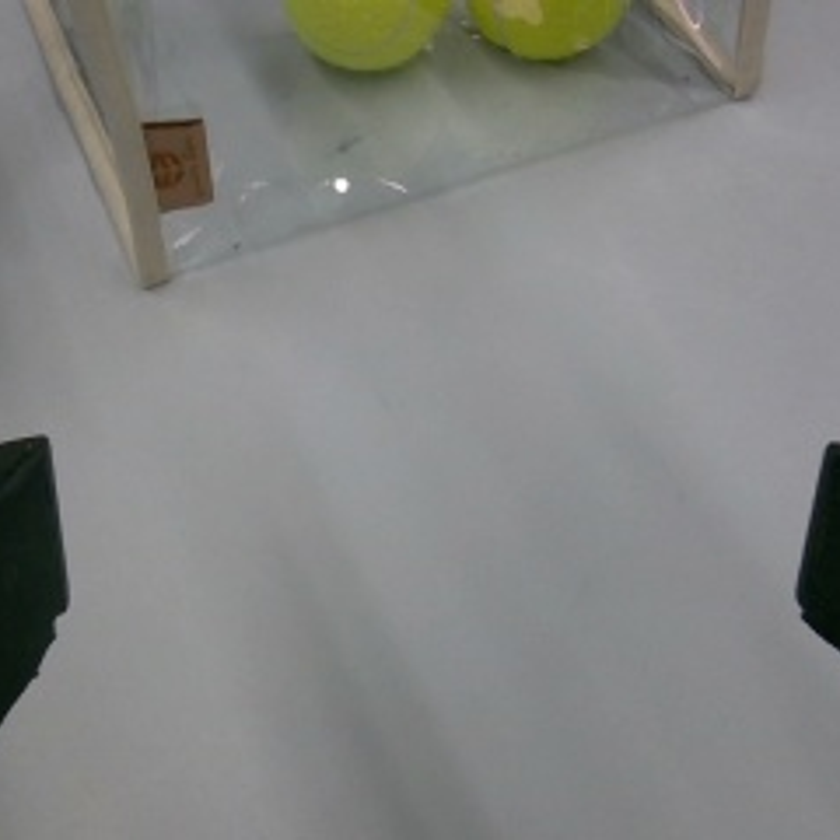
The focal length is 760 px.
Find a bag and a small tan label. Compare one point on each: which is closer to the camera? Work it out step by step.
Bag: pixel (397, 120), depth ≈ 29.4 cm
Small tan label: pixel (173, 166), depth ≈ 22.3 cm
Compare the depths: 22.3 < 29.4
Closer: small tan label
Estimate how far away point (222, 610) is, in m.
0.202
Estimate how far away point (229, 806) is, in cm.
18.0
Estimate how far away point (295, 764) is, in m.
0.185
